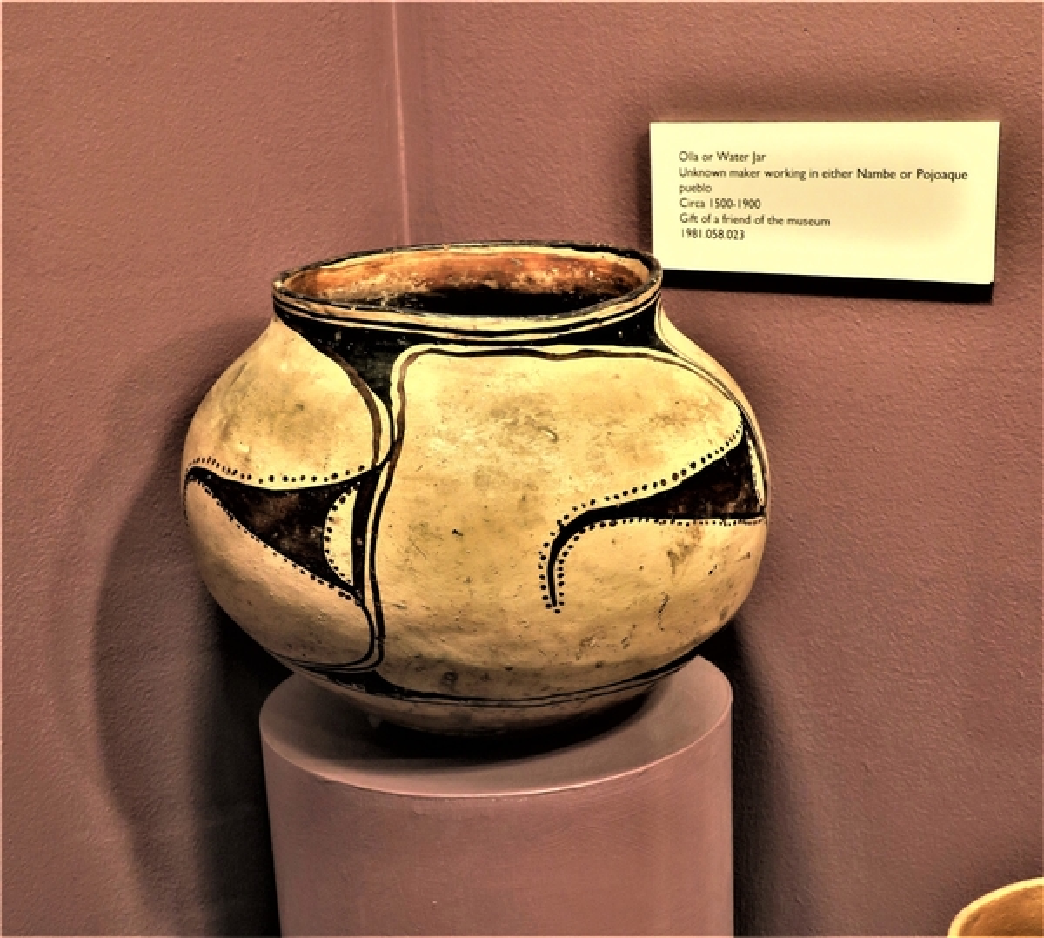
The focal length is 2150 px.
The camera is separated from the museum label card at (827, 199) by 108.0 cm.
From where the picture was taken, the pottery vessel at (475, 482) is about 91.4 cm away.
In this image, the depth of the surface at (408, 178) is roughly 123.7 cm.
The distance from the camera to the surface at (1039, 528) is 107.3 cm.
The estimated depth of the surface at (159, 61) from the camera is 106.6 cm.
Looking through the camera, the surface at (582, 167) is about 116.4 cm away.
